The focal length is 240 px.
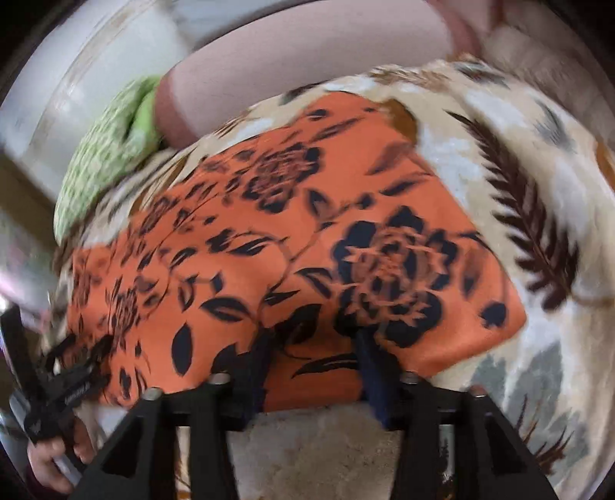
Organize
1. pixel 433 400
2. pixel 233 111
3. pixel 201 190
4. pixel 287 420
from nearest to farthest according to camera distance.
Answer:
pixel 433 400 < pixel 287 420 < pixel 201 190 < pixel 233 111

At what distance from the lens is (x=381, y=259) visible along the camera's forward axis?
0.368 feet

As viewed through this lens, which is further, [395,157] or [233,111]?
[233,111]

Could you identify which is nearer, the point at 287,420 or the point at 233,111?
the point at 287,420

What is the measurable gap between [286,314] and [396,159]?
0.11m

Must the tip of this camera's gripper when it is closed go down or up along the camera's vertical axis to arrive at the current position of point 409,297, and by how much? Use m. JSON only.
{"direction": "up", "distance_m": 0.024}

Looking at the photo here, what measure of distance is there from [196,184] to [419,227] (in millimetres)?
232

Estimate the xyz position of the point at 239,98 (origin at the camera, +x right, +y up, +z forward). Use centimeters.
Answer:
(-15.5, 36.8, 38.8)

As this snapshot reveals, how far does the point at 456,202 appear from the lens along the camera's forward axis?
9.8 cm

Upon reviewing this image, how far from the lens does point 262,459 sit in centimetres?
10.0

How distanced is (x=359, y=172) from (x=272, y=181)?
0.07 m

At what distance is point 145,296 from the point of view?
162mm

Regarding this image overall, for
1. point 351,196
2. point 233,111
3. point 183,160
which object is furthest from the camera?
point 233,111

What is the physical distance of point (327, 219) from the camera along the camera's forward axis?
136mm

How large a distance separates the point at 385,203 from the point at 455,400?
101mm

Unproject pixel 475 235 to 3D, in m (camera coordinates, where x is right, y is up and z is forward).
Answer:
(0.075, 0.016, 0.089)

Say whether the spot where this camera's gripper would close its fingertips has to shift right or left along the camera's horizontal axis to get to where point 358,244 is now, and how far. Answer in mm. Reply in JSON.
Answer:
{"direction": "right", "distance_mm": 23}

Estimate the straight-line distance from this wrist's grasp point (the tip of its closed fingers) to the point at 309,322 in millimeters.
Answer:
18

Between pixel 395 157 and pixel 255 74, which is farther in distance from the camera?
pixel 255 74

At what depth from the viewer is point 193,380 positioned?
114 mm

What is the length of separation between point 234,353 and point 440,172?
0.20 m

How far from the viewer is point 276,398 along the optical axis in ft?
0.34

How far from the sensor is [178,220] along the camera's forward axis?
20.2cm

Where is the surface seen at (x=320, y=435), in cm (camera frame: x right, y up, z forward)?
(0.5, -8.6, 10.1)

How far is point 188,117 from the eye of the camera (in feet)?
1.30

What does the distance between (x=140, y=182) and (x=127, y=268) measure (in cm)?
32.2

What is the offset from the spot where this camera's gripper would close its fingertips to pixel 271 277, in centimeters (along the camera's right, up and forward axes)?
(-2.4, 3.2, 0.3)
